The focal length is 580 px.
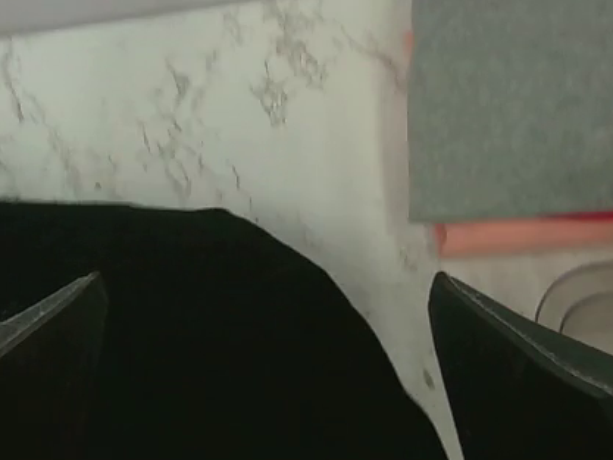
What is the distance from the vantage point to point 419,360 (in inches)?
15.05

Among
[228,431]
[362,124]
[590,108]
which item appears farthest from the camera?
[362,124]

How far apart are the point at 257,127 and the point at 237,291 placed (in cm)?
14.5

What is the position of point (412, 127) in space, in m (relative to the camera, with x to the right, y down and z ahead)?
(0.062, -0.061, 0.343)

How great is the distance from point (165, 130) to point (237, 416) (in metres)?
0.243

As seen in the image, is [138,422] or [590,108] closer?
[590,108]

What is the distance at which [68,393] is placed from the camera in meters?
0.121

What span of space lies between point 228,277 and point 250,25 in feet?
0.791

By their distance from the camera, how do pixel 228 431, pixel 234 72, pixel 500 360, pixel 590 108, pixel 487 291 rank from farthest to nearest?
pixel 234 72 > pixel 487 291 > pixel 228 431 > pixel 590 108 > pixel 500 360

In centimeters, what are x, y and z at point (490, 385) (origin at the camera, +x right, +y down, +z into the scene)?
(3.5, 3.0, 11.4)

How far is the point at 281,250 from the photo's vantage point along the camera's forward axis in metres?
0.414

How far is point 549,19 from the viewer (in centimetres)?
32.1

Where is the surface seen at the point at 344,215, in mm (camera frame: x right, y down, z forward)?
(28, -11, 427)

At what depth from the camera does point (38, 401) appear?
10.6cm

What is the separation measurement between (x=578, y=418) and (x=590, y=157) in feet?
0.849

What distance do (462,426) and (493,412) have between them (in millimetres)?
20

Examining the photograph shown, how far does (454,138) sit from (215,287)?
18.3 centimetres

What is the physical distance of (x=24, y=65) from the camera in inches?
20.24

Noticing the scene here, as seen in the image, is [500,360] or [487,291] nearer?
[500,360]

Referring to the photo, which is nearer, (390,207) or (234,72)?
(390,207)

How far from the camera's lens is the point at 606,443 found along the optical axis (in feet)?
0.246

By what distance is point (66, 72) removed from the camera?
50.5cm

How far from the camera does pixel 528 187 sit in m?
0.322
